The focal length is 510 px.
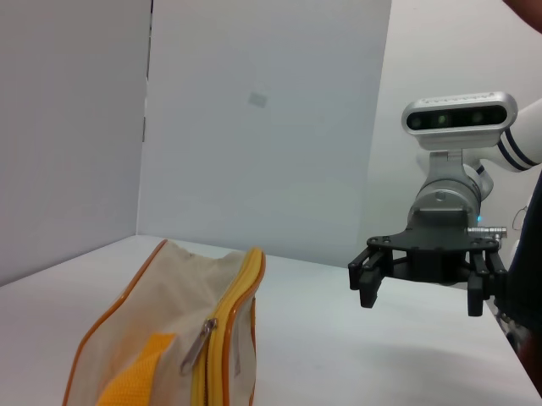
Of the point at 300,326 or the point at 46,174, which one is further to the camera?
the point at 46,174

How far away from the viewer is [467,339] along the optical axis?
605mm

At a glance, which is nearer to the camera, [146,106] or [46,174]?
[46,174]

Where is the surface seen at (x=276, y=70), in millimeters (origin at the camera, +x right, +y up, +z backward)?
(19, 227, -869)

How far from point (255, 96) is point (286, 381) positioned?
0.541 metres

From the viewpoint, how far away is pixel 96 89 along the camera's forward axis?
76.5 centimetres

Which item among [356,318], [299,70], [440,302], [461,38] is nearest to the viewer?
[356,318]

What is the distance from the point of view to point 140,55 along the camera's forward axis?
0.872m

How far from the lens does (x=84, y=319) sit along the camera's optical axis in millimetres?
553

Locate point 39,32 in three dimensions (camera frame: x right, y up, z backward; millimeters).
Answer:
(-274, 210, -631)

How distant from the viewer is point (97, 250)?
814 mm

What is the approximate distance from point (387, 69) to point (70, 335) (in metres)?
1.739

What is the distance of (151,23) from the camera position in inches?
35.10

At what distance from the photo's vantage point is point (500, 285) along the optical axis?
1.152 ft

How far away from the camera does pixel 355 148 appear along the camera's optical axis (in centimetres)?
86.5

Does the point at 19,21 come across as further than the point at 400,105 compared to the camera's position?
No

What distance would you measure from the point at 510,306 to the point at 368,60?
1.908 ft

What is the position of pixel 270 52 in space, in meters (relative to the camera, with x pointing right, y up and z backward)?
(0.009, 0.258, -0.867)

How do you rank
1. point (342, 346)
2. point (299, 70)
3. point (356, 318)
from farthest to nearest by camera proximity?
point (299, 70)
point (356, 318)
point (342, 346)

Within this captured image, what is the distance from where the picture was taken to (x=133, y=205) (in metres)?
0.923

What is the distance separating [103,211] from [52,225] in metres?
0.128

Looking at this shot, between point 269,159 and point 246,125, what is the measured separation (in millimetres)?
71

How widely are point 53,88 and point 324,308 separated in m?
0.449
